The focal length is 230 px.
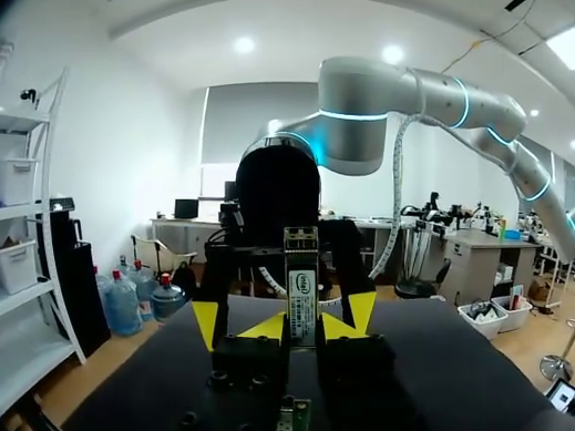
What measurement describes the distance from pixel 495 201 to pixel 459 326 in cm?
293.1

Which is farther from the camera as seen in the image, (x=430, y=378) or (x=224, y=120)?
(x=224, y=120)

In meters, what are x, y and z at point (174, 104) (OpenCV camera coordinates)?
(-1.569, -1.530, 2.682)

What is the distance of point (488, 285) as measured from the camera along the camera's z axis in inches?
53.21

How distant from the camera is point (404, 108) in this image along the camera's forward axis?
280 millimetres

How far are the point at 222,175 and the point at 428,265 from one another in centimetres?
273.5

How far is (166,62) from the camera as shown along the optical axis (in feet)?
6.66

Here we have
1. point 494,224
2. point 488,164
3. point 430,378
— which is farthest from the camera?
point 488,164

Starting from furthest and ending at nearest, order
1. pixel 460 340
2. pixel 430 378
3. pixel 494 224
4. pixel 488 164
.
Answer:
pixel 488 164 > pixel 494 224 > pixel 460 340 > pixel 430 378

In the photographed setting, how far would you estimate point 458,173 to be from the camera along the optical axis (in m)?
2.51

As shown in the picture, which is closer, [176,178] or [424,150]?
[424,150]

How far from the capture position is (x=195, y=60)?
211.7 cm

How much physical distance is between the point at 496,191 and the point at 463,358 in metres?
3.08

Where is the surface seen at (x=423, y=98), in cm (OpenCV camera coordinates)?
(19.5, -17.5, 26.7)

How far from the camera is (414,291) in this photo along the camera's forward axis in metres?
1.41

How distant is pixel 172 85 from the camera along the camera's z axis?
8.270ft

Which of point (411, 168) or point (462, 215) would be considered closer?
point (462, 215)

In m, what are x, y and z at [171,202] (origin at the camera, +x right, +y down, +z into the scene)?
(-1.578, -0.193, 2.884)

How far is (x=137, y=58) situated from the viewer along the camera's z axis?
5.639 feet

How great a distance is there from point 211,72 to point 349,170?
3007 millimetres

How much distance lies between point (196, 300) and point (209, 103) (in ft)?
11.46

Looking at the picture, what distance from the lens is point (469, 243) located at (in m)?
1.40

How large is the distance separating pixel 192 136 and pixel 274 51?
5.564 feet
